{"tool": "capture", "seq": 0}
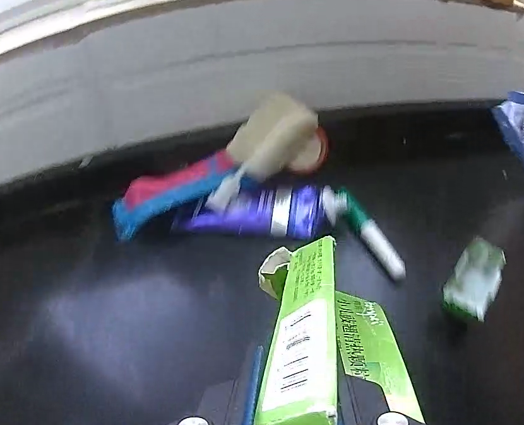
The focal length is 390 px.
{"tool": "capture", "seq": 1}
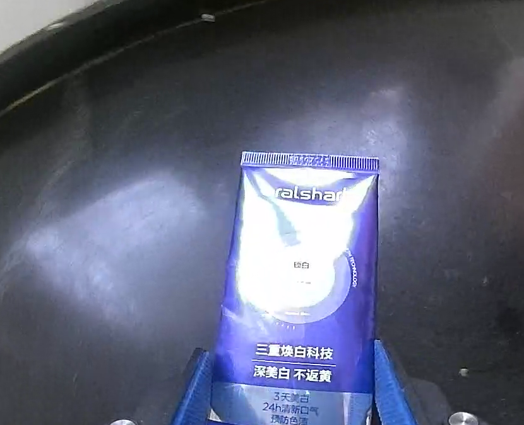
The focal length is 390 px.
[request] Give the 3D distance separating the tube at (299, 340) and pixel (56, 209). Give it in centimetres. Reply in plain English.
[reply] I get 15.7 centimeters.
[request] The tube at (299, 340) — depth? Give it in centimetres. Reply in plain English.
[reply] The depth is 11.1 centimeters.
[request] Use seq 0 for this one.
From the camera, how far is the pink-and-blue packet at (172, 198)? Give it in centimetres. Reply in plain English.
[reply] The camera is 31.8 centimeters from the pink-and-blue packet at (172, 198).
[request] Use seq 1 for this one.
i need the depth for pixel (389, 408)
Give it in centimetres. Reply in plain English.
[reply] 8.6 centimeters or so.
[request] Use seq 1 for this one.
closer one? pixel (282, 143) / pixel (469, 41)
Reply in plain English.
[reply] Pixel (282, 143) is closer.
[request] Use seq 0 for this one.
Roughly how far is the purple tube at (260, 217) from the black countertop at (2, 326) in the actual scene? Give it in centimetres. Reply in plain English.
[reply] The distance is about 24.7 centimeters.
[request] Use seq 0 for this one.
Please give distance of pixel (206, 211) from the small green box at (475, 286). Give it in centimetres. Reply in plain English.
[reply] About 22.4 centimeters.
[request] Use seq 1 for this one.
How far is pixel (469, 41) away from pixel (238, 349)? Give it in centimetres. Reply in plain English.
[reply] About 27.5 centimeters apart.
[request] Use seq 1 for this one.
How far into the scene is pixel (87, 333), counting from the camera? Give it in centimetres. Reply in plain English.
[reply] It's about 15.9 centimeters away.
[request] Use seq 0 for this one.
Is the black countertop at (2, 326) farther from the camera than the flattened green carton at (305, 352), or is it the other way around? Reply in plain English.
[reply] The black countertop is further.
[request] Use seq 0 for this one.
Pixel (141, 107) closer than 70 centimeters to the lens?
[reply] yes
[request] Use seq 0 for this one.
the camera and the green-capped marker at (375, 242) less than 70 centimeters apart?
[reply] yes
